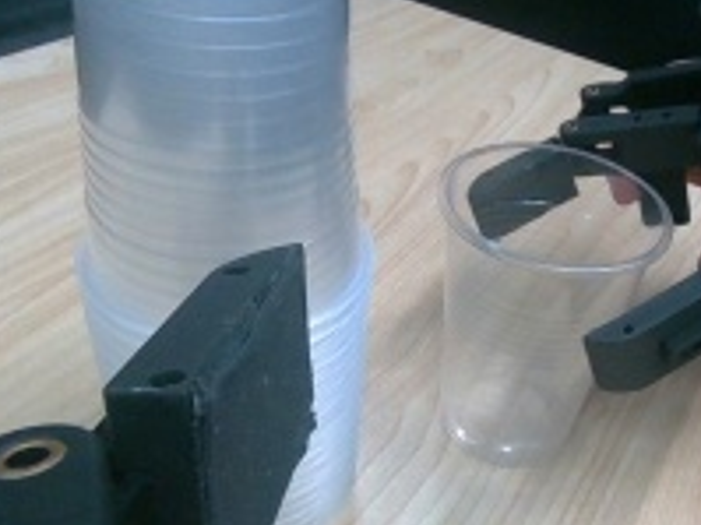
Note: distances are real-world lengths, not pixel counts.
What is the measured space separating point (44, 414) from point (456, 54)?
0.388 meters

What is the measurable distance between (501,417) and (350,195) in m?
0.104

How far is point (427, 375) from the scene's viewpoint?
0.294m

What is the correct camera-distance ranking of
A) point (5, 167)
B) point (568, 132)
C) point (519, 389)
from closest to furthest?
1. point (519, 389)
2. point (568, 132)
3. point (5, 167)

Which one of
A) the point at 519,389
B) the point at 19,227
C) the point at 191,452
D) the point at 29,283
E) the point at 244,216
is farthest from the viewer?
the point at 19,227

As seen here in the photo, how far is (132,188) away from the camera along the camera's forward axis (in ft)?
0.541

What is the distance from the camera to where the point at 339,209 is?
0.590ft

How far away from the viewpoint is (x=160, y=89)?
0.153m

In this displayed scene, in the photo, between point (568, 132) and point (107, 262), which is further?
point (568, 132)

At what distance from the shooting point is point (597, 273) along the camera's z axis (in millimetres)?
202

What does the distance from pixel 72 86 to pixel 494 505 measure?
35.3 centimetres

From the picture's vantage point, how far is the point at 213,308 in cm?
9.0

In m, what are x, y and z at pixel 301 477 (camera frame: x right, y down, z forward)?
(-0.013, 0.060, 0.215)

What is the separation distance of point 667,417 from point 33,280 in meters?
0.258

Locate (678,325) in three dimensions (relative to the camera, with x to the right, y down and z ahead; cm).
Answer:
(8.9, 1.7, 19.6)

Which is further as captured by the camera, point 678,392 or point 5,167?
point 5,167

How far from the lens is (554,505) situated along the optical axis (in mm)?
246

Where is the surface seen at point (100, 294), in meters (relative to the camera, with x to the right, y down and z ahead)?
(-0.055, 0.007, 0.182)

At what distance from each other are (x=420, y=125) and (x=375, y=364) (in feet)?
0.678

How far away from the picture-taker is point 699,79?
270 mm

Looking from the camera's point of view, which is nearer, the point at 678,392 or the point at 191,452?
the point at 191,452

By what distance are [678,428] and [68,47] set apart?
0.425 meters

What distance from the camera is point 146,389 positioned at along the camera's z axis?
74 mm
